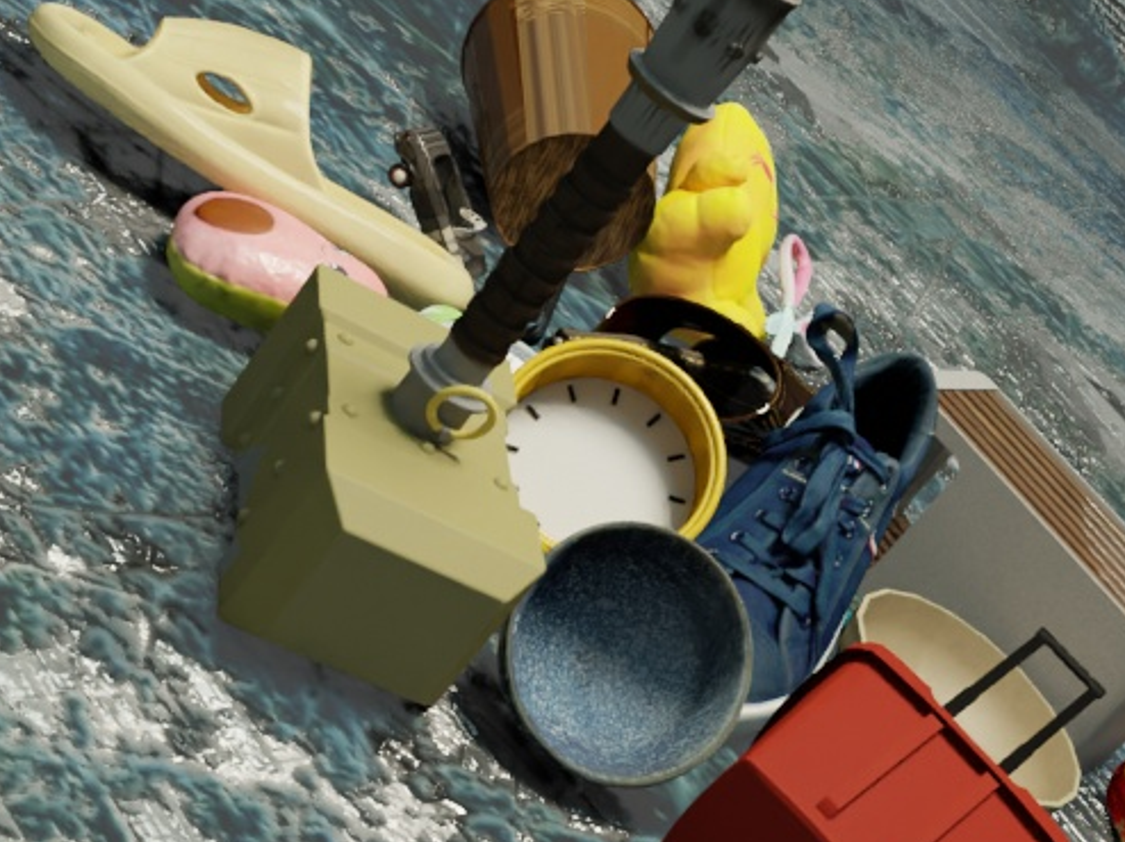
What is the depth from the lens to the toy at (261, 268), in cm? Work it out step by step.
Opposite edges: (203, 192), (381, 292)
Real span across the line of sight ≈ 9.8 cm
Apparent span = √((381 - 203)² + (292 - 192)²) = 204 px
Focal length ≈ 2090 px
Distance from the camera = focal length · real span / apparent span = 2090 · 9.8 / 204 = 100.4 cm
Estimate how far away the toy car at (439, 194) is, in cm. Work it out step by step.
Opposite edges: (404, 129), (479, 278)
Real span across the line of sight ≈ 9.4 cm
Apparent span = √((479 - 404)² + (278 - 129)²) = 167 px
Distance from the camera = focal length · real span / apparent span = 2090 · 9.4 / 167 = 117.6 cm
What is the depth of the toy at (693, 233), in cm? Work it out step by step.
Opposite edges: (733, 102), (733, 321)
Real span across the line of sight ≈ 14.6 cm
Apparent span = 321 - 102 = 219 px
Distance from the camera = focal length · real span / apparent span = 2090 · 14.6 / 219 = 139.3 cm
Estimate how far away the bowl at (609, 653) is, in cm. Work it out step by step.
Opposite edges: (624, 521), (624, 787)
Real span across the line of sight ≈ 11.7 cm
Apparent span = 787 - 521 = 266 px
Distance from the camera = focal length · real span / apparent span = 2090 · 11.7 / 266 = 91.9 cm
